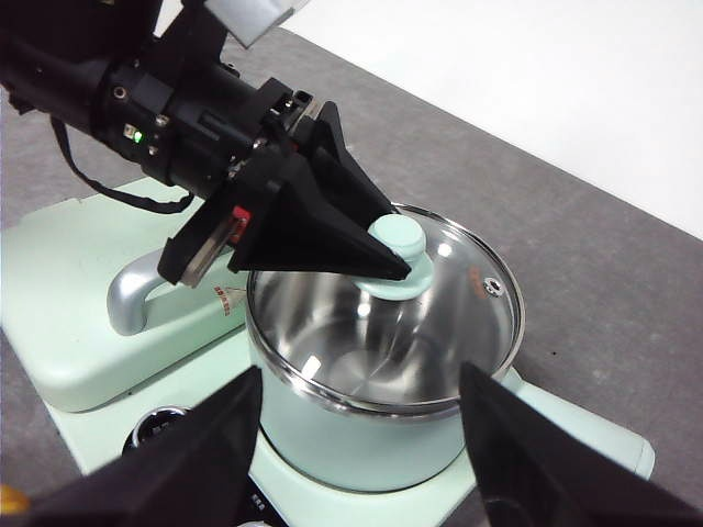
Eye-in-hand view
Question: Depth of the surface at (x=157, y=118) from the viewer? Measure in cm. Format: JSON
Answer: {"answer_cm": 20.5}

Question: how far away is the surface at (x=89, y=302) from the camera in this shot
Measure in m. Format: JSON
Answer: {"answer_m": 0.325}

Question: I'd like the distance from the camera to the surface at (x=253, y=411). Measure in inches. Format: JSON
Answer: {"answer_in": 4.4}

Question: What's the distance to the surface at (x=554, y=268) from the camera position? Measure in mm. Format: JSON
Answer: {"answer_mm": 532}

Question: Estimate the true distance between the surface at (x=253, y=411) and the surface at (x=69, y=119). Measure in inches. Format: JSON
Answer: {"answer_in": 6.7}

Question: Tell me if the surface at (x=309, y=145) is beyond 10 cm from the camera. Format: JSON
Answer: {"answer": true}

